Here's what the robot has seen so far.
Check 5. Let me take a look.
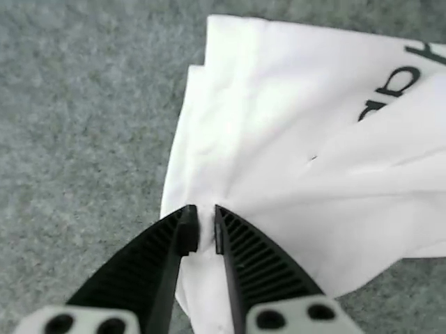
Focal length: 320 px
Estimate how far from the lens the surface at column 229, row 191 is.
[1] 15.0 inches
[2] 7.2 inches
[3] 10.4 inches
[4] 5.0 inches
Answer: 4
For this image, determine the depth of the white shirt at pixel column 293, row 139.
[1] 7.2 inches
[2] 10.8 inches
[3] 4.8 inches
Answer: 3
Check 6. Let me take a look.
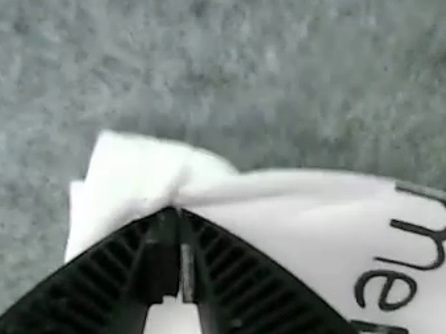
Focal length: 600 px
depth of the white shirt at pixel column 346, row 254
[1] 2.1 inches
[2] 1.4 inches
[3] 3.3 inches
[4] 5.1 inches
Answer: 4
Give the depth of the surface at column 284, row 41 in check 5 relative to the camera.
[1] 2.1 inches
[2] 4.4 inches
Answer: 2
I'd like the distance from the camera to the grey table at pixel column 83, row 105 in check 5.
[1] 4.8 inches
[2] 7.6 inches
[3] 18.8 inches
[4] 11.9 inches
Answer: 1
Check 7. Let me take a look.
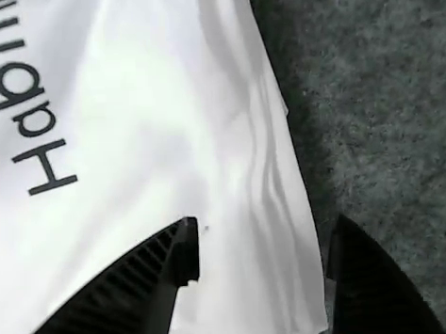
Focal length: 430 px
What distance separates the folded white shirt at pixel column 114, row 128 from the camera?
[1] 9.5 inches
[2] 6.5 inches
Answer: 2
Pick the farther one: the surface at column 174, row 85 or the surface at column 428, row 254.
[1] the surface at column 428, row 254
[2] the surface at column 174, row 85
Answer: 1
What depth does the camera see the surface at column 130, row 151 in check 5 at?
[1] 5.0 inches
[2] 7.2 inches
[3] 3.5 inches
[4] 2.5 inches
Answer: 1
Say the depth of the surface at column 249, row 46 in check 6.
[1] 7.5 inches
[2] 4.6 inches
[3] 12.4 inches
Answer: 2
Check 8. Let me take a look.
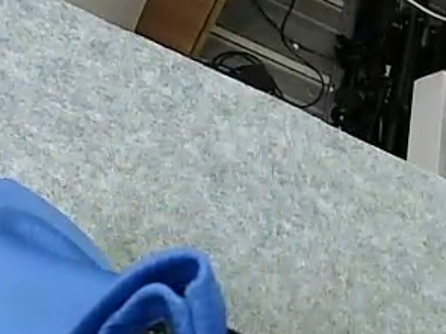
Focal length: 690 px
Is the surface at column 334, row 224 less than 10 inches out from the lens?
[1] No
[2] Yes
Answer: 1
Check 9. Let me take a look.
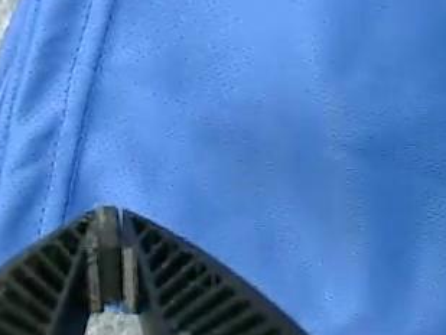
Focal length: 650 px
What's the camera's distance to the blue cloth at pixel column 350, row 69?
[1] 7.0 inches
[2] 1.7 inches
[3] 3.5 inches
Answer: 1
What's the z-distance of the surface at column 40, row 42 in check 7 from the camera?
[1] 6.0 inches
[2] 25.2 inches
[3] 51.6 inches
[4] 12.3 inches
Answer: 1
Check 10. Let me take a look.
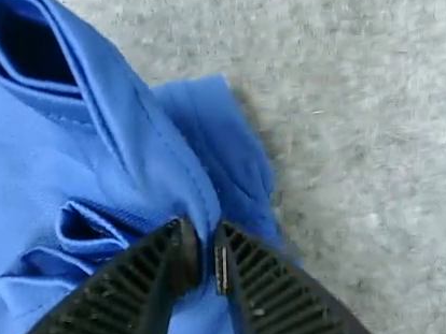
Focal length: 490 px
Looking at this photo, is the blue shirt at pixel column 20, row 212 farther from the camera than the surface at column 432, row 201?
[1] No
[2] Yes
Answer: 1
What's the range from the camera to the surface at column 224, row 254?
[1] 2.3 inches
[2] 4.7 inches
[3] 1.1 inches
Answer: 2
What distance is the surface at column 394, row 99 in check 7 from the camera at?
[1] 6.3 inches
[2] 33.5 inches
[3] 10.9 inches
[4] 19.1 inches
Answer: 1
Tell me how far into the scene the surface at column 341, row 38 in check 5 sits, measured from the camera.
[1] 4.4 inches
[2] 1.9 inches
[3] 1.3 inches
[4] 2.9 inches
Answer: 1
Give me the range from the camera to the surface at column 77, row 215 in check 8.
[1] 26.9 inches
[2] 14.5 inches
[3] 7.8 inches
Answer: 2
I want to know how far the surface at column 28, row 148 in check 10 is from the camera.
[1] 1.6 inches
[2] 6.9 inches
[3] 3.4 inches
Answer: 2
